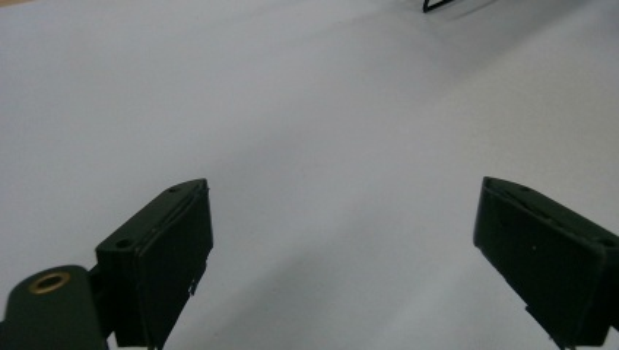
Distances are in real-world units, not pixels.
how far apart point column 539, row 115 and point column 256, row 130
Approximately 190 millimetres
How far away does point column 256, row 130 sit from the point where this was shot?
Approximately 193 millimetres
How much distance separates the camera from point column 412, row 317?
Approximately 130 millimetres
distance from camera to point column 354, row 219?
Approximately 158 millimetres
